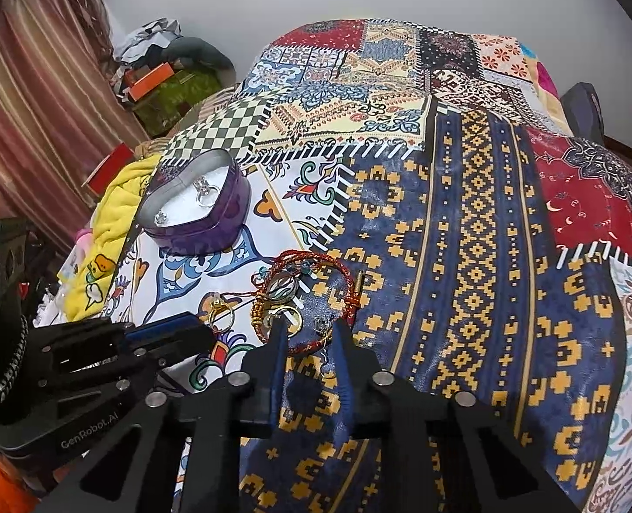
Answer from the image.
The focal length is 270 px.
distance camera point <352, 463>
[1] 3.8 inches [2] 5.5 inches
1
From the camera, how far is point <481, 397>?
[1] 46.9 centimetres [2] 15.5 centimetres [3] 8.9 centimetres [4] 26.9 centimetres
3
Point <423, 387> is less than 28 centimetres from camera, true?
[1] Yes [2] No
1
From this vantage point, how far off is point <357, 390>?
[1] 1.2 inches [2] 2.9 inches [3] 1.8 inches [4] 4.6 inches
2
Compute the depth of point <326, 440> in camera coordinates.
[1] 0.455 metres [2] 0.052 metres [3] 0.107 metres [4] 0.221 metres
3
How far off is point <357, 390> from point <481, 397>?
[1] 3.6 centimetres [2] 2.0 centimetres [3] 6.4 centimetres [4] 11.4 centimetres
3
